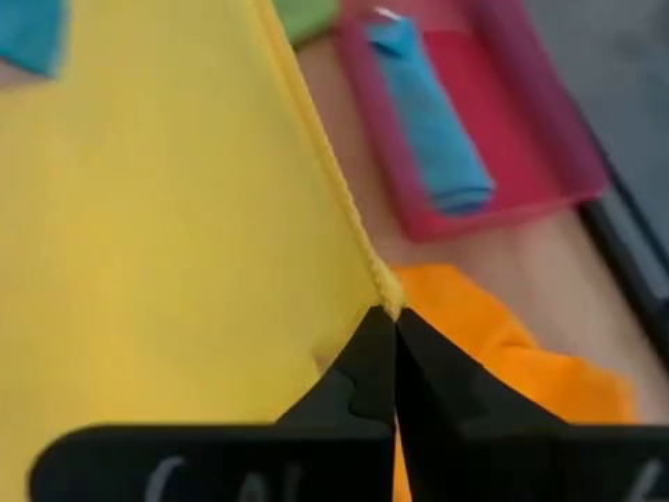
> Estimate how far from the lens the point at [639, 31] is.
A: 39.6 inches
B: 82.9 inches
B: 82.9 inches
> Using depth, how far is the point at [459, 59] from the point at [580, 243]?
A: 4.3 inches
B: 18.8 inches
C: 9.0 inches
C: 9.0 inches
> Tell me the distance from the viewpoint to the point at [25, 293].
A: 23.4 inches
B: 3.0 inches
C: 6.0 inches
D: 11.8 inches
D: 11.8 inches
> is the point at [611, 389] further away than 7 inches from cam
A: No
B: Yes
B: Yes
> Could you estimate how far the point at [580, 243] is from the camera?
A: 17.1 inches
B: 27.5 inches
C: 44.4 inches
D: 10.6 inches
A: 17.1 inches
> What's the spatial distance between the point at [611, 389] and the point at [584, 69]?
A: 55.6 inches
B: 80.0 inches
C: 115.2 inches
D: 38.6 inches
B: 80.0 inches
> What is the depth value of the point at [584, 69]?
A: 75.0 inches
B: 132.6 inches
A: 75.0 inches
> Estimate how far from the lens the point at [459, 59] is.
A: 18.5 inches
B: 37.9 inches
A: 18.5 inches
